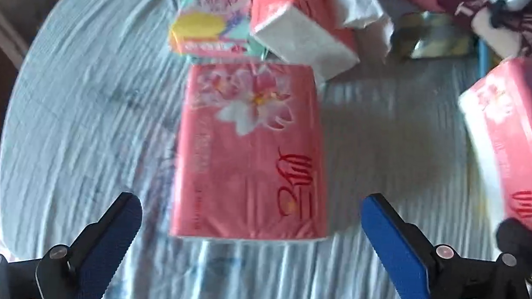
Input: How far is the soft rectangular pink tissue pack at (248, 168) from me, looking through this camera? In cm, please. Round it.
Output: About 14 cm.
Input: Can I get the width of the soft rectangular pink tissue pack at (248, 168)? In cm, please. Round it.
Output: About 8 cm.
